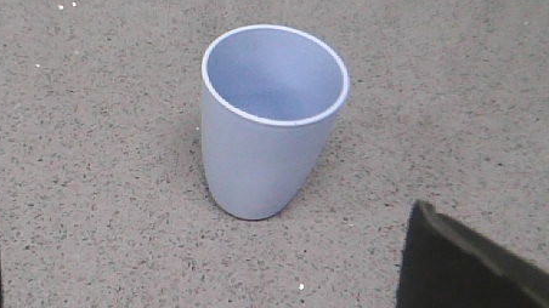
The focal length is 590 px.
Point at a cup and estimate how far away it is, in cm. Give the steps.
Location: (276, 87)
Edge pixels: (275, 26), (275, 214)
Size in pixels = 214 - 26 = 188 px
Physical size ~ 11.4 cm
Distance = focal length * physical size / size in pixels = 590 * 11.4 / 188 = 35.8 cm
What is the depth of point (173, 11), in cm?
51.2
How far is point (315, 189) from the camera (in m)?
0.392
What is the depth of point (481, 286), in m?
0.082
